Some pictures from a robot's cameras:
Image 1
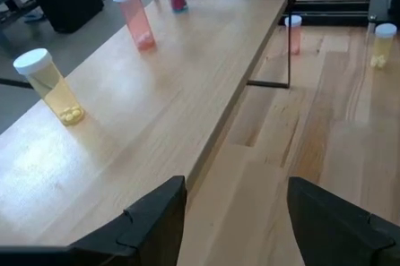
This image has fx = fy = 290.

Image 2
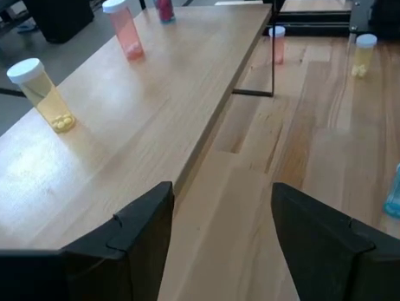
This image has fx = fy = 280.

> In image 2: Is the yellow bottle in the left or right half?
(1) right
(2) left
(2)
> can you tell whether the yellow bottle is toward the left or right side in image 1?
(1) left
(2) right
(1)
